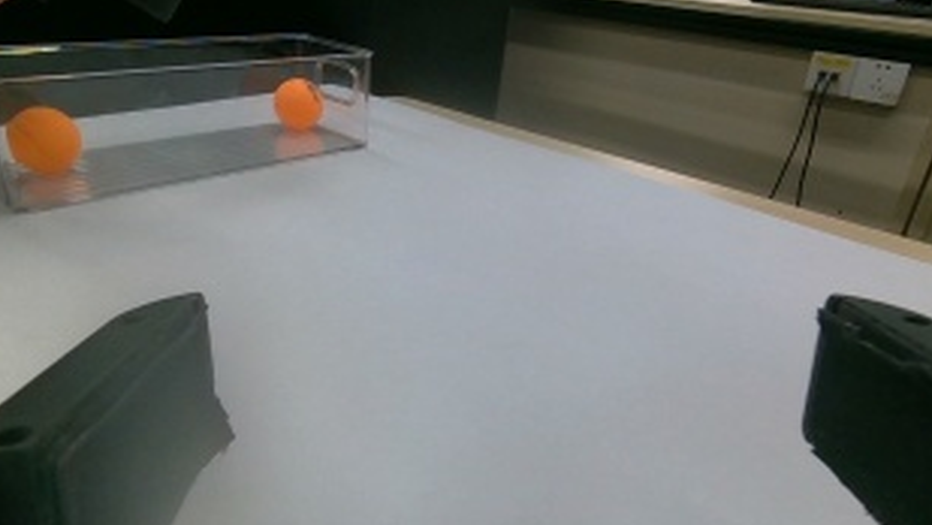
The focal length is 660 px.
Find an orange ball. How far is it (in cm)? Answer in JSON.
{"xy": [43, 134], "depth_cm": 35.5}
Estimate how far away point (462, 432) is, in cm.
22.5
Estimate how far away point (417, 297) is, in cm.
30.9
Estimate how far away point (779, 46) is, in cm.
138.9
